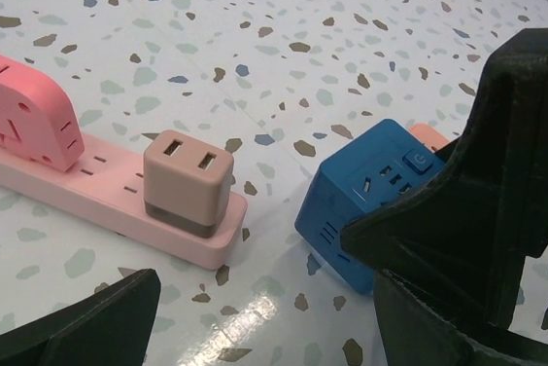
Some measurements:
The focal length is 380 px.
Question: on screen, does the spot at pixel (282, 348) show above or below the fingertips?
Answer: below

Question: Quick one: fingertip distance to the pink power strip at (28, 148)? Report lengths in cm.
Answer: 15.2 cm

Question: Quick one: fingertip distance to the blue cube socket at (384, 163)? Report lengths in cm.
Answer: 8.7 cm

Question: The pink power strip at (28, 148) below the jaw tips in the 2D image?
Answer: no

